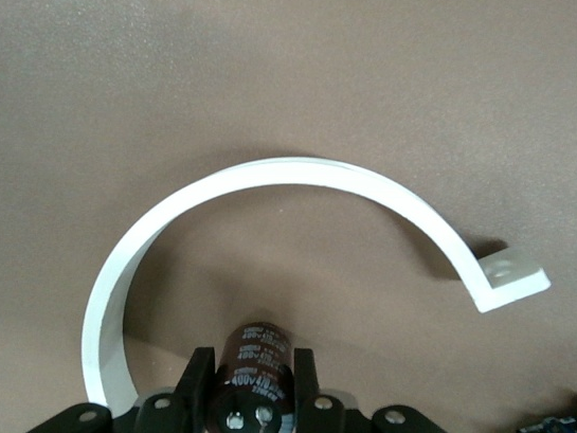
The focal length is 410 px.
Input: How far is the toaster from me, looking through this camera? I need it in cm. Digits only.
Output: not in view
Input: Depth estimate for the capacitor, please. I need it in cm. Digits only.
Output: 13.0
